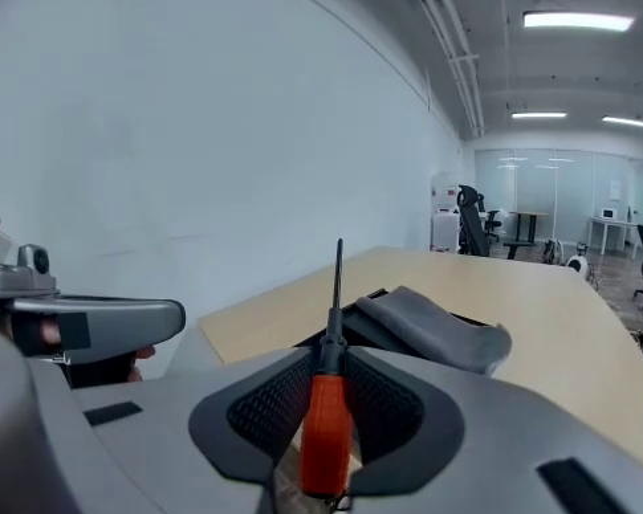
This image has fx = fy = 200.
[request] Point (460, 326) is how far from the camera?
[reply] 0.25 metres
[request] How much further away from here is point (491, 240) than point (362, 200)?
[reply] 2.02 metres
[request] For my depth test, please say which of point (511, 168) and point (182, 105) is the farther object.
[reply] Point (511, 168)
